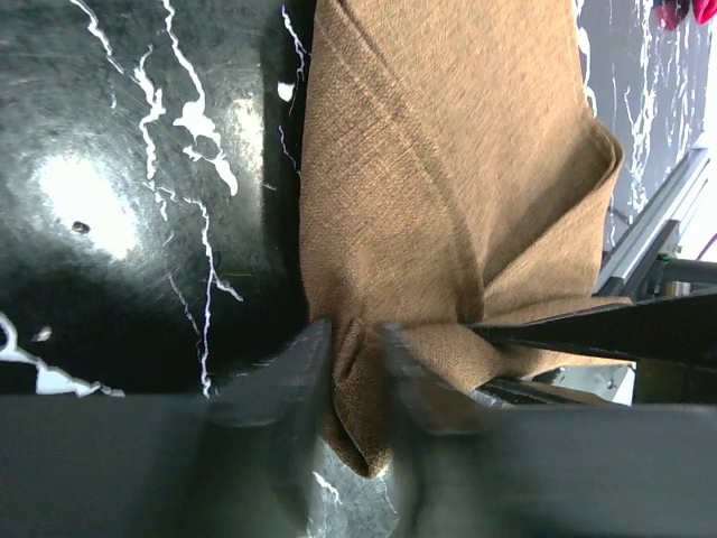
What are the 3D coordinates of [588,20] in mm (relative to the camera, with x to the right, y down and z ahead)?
(145, -161, 275)

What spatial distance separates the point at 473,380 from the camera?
0.573 ft

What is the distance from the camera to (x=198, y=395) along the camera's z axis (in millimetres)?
128

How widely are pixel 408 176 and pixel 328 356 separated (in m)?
0.068

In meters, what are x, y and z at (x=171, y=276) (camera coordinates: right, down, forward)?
(-0.051, 0.001, 0.117)

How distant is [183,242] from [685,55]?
21.74 inches

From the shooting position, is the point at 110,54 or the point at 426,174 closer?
the point at 110,54

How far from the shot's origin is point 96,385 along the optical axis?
0.354 ft

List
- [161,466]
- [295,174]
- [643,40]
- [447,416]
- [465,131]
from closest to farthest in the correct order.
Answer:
[161,466]
[447,416]
[295,174]
[465,131]
[643,40]

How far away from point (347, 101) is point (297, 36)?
2.5 centimetres

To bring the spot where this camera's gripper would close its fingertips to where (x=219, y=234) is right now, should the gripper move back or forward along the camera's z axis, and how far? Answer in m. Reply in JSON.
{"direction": "back", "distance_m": 0.024}

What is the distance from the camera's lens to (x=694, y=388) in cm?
14.1

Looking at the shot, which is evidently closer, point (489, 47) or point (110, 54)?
point (110, 54)

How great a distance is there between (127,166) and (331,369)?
0.078 m

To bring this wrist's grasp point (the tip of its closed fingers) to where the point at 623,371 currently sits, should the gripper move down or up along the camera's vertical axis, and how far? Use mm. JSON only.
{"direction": "down", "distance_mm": 76}

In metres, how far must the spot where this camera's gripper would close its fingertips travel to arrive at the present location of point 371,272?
0.021

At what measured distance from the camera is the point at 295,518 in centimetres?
8.2

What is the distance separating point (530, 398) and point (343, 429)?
80 millimetres

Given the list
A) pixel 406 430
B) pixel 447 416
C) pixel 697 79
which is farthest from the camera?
pixel 697 79

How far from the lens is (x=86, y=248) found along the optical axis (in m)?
0.102

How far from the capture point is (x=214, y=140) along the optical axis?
0.120 meters

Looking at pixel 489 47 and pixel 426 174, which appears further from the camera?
pixel 489 47

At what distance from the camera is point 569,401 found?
171 mm

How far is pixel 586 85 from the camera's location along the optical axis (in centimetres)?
28.6

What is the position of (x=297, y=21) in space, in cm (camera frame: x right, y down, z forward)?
(-1.9, -7.7, 13.2)

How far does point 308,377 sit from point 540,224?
0.196m

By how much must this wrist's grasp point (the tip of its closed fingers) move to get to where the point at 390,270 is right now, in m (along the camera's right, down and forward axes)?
(0.013, -0.020, 0.012)
